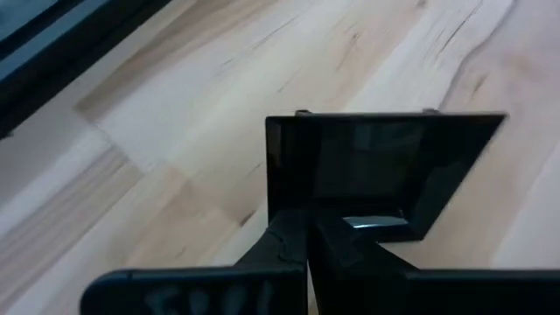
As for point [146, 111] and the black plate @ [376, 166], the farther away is point [146, 111].
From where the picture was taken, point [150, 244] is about 11 centimetres away.
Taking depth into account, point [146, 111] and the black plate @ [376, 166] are 9 centimetres apart.
